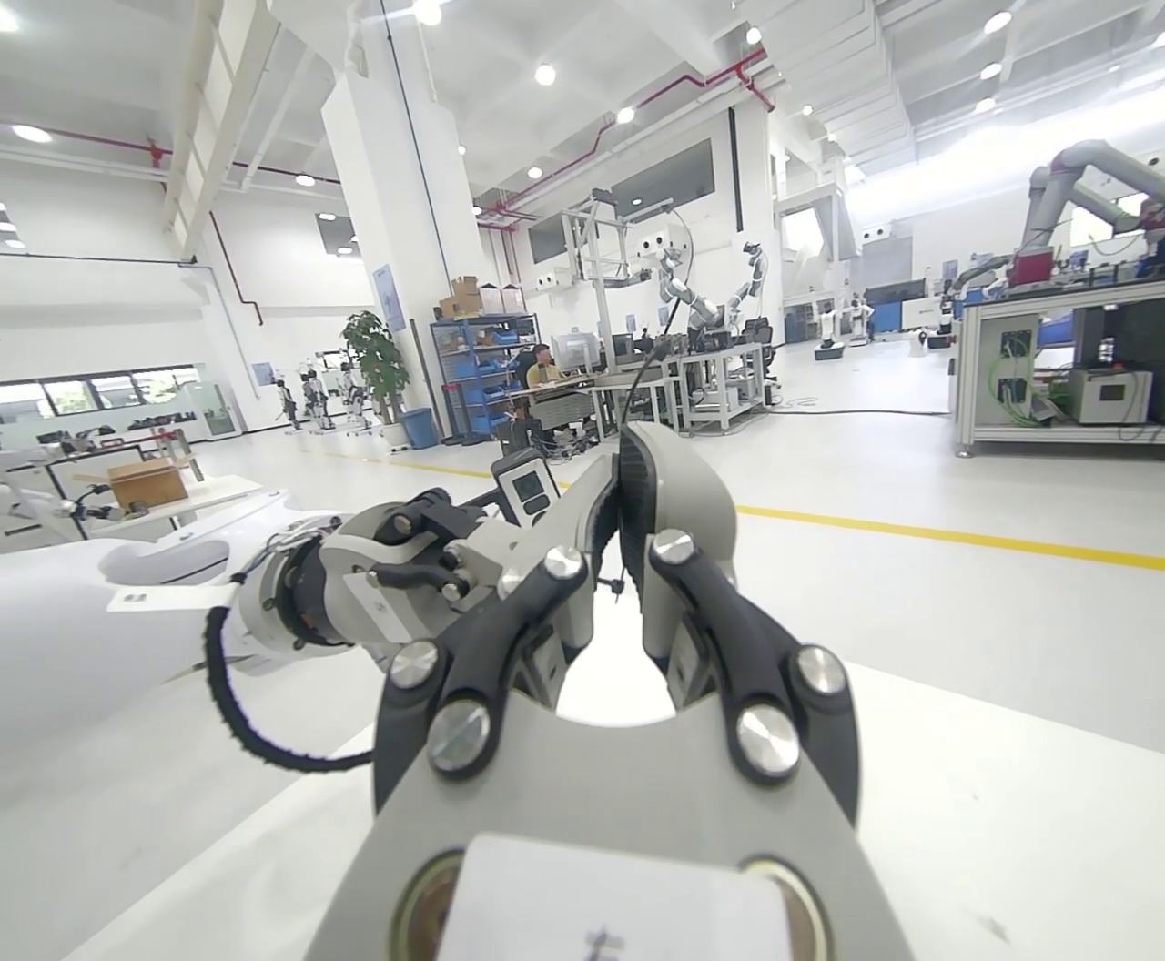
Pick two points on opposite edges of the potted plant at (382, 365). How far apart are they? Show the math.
Actual size ≈ 49.9 cm
Edge pixels: (362, 375), (401, 357)
Size in pixels = √((401 − 362)² + (375 − 357)²) = 43 px
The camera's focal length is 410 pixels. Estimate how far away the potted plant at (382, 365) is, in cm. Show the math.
Depth = focal length × actual size / size in pixels = 410 × 49.9 / 43 = 475.8 cm
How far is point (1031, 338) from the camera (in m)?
2.341
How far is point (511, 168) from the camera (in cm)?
630.1
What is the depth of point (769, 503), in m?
2.362
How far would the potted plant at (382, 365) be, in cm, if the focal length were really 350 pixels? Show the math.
Depth = focal length × actual size / size in pixels = 350 × 49.9 / 43 = 406.2 cm
